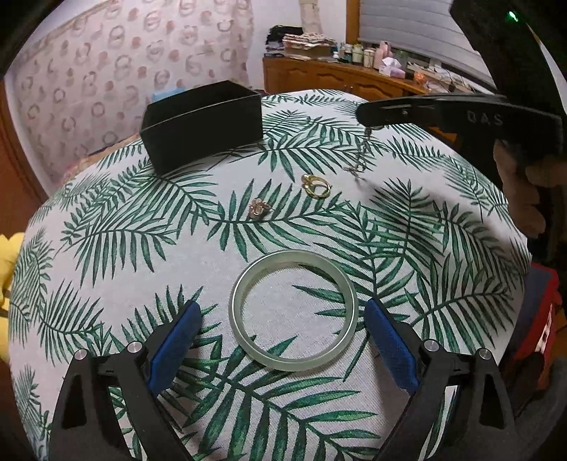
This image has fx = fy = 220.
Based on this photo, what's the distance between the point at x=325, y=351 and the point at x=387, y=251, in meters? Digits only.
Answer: 0.081
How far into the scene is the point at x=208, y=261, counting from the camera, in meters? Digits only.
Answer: 0.138
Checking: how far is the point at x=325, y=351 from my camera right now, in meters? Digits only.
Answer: 0.102
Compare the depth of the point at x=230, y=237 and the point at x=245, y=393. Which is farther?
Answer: point at x=230, y=237
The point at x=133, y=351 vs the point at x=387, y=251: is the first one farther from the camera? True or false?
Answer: false
